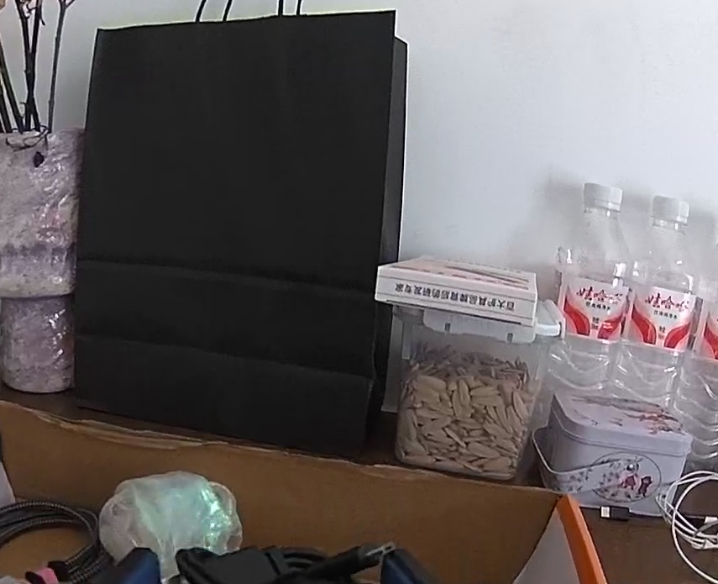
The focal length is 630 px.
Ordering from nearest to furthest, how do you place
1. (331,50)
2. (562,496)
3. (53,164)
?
(562,496), (331,50), (53,164)

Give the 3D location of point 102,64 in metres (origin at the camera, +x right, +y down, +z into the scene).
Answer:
(-0.197, -0.193, 0.454)

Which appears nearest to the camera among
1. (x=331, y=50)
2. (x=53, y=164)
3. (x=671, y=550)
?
(x=671, y=550)

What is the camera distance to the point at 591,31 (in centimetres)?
48.4

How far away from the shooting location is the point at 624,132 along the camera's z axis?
493 mm

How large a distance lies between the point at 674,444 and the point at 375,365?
0.228 meters

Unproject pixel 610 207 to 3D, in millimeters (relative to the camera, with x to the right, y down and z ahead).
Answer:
(204, -74, 476)

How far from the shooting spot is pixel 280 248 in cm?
44.5

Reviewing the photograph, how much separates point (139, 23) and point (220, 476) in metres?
0.457

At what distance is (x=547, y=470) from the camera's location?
41.9cm

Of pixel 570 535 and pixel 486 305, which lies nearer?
pixel 570 535

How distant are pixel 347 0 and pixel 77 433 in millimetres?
421

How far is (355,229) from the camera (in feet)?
1.405

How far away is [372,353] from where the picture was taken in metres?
0.439

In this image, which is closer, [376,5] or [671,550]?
[671,550]

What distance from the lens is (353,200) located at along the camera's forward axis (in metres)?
0.426

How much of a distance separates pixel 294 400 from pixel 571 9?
1.335 ft

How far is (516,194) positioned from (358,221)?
16.8 cm

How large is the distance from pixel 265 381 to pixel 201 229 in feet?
0.408

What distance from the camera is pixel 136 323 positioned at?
1.568 feet

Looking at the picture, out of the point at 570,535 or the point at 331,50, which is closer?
the point at 570,535

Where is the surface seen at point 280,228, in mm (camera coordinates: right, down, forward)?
(-55, -45, 444)

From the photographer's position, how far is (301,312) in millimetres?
448
